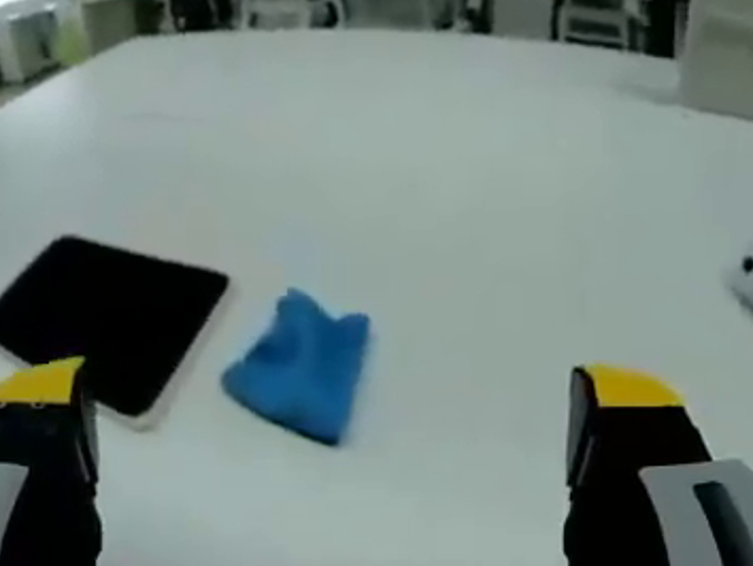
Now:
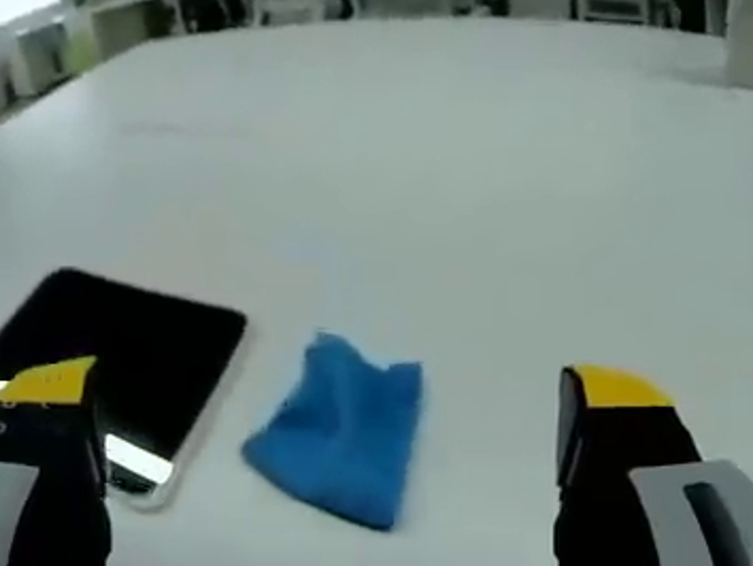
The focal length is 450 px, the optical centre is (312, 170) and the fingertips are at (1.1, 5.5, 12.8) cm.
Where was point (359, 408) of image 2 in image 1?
[318, 349]
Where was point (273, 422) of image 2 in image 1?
[248, 355]
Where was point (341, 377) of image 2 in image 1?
[304, 325]
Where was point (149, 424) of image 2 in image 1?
[142, 364]
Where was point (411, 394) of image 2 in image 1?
[359, 340]
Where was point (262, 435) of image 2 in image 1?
[239, 365]
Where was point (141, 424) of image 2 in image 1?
[134, 364]
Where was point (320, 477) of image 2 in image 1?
[282, 401]
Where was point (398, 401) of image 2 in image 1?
[348, 344]
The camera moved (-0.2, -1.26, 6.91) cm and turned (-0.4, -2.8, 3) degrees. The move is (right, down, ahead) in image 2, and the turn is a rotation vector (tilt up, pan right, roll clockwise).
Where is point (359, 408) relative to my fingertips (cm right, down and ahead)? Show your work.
In image 1: (318, 349)
Lens distortion: too large to triangulate
Depth ≈ 22.7 cm
Right of the camera ≈ 2.7 cm
Down from the camera ≈ 13.4 cm
Offset = (right, down, depth) − fingertips = (2.7, 13.4, 22.7) − (1.1, 5.5, 12.8) = (1.6, 7.9, 9.9) cm
Between the fingers? no
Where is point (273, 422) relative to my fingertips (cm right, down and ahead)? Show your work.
In image 1: (248, 355)
Lens distortion: too large to triangulate
Depth ≈ 23.1 cm
Right of the camera ≈ -2.2 cm
Down from the camera ≈ 14.6 cm
Offset = (right, down, depth) − fingertips = (-2.2, 14.6, 23.1) − (1.1, 5.5, 12.8) = (-3.3, 9.1, 10.3) cm
Between the fingers? no
